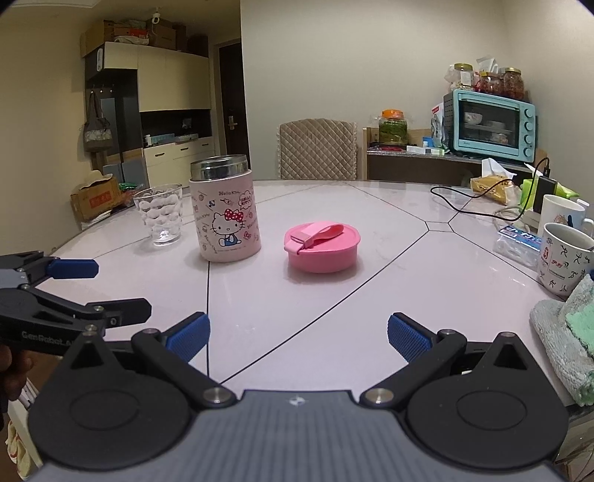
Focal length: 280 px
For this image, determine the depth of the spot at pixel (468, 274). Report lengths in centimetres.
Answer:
Estimated at 27.8 cm.
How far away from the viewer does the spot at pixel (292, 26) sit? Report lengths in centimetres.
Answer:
118.7 cm from the camera.
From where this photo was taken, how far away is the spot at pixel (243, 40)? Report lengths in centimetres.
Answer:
I'd say 130.1 cm.
